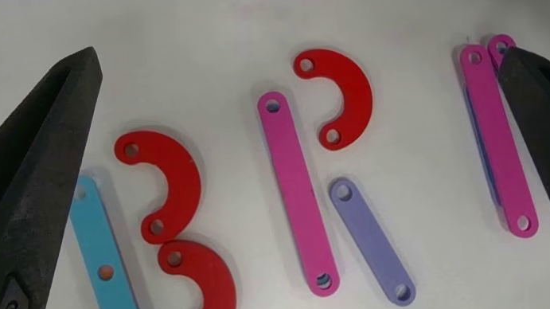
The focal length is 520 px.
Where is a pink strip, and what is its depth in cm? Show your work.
Pixel: (274, 110)
Endpoints: (268, 92), (327, 296)
Size in pixels = √((327 - 268)² + (296 - 92)²) = 212 px
Physical size ≈ 13.3 cm
Distance = focal length × physical size / size in pixels = 520 × 13.3 / 212 = 32.6 cm
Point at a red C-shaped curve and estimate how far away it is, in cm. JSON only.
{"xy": [150, 147], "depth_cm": 32.5}
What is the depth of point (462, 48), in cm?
36.0
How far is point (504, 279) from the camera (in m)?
0.333
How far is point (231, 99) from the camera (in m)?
0.341
